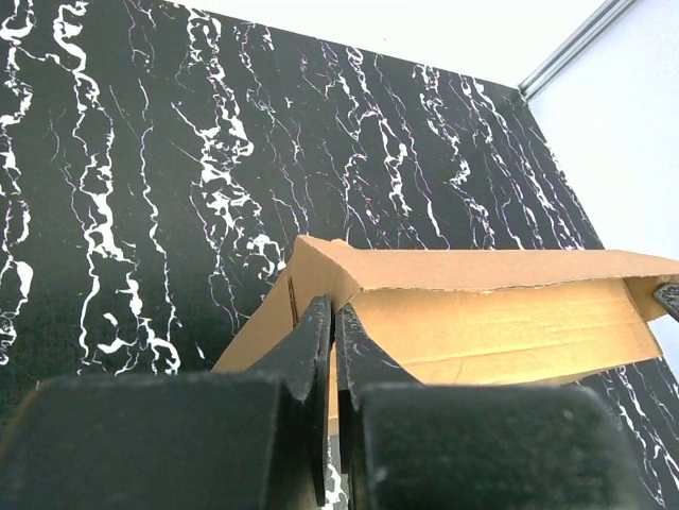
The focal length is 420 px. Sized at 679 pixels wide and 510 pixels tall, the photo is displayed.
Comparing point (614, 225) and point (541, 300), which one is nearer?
point (541, 300)

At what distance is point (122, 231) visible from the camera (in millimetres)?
333

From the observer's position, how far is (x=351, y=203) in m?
0.46

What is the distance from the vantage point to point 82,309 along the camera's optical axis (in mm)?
296

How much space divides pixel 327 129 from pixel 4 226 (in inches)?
12.98

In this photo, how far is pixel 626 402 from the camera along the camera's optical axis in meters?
0.52

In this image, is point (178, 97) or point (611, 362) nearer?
point (611, 362)

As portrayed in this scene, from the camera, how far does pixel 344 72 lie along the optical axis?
561 millimetres

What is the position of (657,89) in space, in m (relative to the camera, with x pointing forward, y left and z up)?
(0.652, -0.504, 0.269)

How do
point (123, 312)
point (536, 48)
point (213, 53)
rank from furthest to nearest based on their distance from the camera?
point (536, 48) > point (213, 53) > point (123, 312)

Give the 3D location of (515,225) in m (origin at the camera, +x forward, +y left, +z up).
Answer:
(0.580, -0.245, 0.047)

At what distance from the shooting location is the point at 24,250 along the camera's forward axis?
0.30m

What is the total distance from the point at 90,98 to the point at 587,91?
0.79 metres

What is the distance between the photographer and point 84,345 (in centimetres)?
28.6

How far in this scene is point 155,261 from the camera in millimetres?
334

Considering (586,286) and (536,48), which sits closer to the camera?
(586,286)

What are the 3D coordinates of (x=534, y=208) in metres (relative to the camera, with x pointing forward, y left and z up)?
(0.622, -0.292, 0.076)

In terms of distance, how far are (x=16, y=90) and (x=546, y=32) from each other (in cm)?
78.8

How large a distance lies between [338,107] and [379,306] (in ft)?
1.28

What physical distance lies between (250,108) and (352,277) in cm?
37.8

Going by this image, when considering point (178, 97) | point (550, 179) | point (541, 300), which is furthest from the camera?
point (550, 179)

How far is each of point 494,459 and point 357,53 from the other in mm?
646

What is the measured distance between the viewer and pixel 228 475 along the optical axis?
0.03 meters
